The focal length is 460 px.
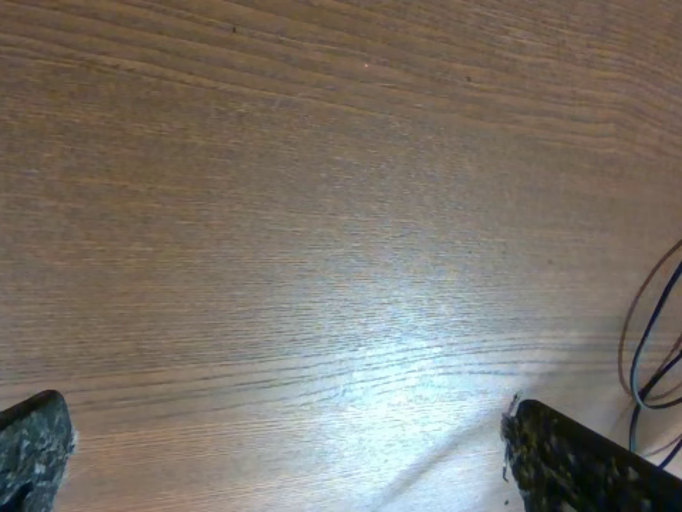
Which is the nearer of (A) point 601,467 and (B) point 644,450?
(A) point 601,467

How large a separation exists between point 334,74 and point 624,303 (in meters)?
0.291

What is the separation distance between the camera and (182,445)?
250mm

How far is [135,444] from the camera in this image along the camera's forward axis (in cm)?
23.8

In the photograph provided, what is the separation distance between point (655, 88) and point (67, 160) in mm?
338

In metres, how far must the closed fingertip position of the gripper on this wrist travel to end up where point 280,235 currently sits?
0.146

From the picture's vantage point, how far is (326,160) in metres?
0.229

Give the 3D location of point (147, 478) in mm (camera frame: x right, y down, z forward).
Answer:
(-109, 125, 248)

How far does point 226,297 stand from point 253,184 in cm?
6.0

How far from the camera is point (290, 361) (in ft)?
0.856

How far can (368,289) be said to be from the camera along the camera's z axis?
266 mm

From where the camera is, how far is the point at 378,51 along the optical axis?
8.74 inches

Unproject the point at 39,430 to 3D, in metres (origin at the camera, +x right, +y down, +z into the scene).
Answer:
(-0.054, 0.031, 0.078)

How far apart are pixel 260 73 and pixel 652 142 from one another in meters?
0.267

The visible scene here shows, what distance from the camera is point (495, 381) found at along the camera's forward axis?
0.339 metres

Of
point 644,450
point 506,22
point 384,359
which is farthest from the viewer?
point 644,450

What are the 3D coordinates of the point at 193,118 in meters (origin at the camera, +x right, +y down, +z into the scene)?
(-0.065, -0.060, 0.197)

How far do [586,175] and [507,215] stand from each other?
6.2cm

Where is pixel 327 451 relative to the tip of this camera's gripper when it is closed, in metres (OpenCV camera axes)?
(0.000, 0.092, 0.202)

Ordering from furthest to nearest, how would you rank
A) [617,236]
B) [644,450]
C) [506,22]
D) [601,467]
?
[644,450], [617,236], [506,22], [601,467]

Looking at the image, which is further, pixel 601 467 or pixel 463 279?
pixel 463 279

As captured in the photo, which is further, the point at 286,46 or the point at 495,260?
the point at 495,260

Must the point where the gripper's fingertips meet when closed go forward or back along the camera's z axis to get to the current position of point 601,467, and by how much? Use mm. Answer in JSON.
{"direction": "back", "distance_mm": 21}

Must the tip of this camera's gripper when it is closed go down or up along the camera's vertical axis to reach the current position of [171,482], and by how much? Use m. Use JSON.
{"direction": "down", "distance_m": 0.096}

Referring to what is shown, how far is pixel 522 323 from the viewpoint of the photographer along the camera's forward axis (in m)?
0.328

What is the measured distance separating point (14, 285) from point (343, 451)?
21.6cm

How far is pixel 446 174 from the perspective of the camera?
261mm
